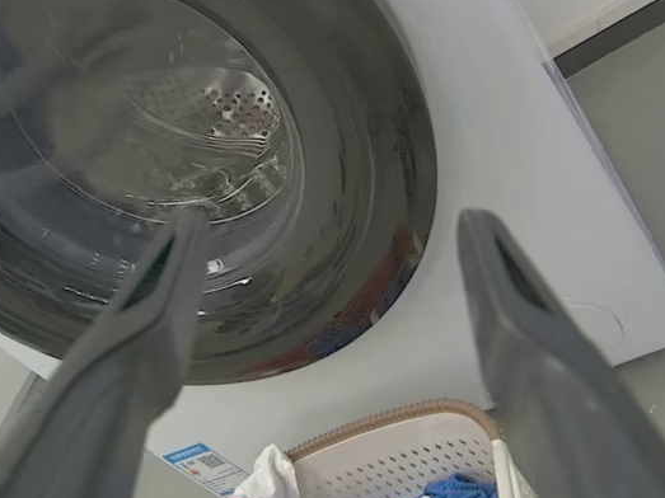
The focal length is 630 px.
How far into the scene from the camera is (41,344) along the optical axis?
61.4cm

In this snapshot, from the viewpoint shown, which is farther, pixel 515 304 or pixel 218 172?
pixel 218 172

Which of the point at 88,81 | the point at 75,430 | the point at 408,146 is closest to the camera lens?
the point at 75,430

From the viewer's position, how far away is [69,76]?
493mm

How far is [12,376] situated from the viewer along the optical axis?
1.449 metres

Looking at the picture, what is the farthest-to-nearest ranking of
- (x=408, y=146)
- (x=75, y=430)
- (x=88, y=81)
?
(x=88, y=81), (x=408, y=146), (x=75, y=430)

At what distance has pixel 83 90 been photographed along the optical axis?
0.504m

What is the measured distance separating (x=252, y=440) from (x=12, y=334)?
0.969 ft

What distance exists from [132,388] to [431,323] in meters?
0.536

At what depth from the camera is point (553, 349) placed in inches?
3.22

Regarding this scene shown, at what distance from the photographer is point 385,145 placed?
0.429m

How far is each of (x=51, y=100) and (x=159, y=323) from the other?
1.601 ft

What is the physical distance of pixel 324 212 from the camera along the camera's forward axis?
1.620ft

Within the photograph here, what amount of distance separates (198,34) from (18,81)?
158 mm

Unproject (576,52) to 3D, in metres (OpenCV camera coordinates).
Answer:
(0.402, -0.325, 1.025)

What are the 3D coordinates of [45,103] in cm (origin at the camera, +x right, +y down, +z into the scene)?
(-24.1, -12.2, 51.2)

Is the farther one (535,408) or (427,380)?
(427,380)

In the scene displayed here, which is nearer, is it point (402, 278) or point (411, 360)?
point (402, 278)

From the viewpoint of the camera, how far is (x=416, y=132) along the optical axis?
16.34 inches

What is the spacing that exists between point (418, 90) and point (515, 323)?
1.080 ft

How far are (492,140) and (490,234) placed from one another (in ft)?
1.263

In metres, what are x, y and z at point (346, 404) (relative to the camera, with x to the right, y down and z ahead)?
(0.013, 0.167, 0.695)

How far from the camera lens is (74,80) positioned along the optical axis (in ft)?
1.631
